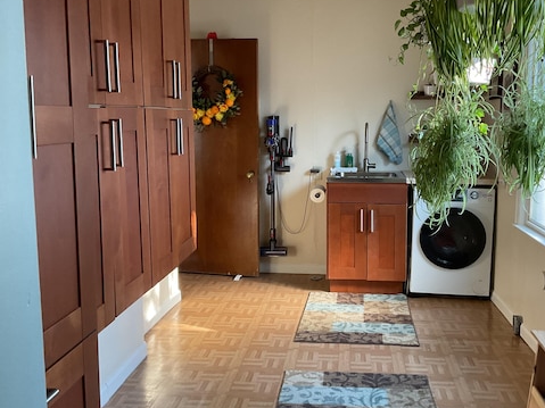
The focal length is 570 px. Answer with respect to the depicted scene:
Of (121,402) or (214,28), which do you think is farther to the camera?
(214,28)

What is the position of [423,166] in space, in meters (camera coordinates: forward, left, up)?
(2.48, -0.67, 0.17)

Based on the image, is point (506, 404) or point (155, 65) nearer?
point (155, 65)

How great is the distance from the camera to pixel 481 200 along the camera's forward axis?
4169 millimetres

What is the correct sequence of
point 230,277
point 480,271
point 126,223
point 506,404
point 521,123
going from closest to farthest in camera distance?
point 126,223 → point 521,123 → point 506,404 → point 480,271 → point 230,277

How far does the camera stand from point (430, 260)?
429cm

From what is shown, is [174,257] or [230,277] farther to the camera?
[230,277]

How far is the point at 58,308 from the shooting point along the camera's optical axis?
1.31 m

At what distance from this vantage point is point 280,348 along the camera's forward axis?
3436 mm

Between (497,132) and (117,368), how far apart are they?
2209 mm

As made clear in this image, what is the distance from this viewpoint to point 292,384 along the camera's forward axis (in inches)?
116

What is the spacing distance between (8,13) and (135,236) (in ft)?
3.80

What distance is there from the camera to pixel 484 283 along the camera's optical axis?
13.9 ft

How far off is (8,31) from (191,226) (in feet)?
5.83

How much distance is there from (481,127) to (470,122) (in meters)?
0.06

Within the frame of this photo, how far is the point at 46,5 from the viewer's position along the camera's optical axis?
1.27 meters

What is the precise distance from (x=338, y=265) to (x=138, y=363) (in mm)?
1803

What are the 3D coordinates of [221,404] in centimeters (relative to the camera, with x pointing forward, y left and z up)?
(279, 25, -97)

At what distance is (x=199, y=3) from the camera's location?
16.2 ft

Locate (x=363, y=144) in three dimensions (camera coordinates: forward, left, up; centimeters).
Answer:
(492, -79, 51)

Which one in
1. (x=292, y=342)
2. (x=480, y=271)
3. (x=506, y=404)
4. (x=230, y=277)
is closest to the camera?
(x=506, y=404)

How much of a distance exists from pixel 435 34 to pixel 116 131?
1.19m

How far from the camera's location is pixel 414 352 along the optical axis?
3334 millimetres
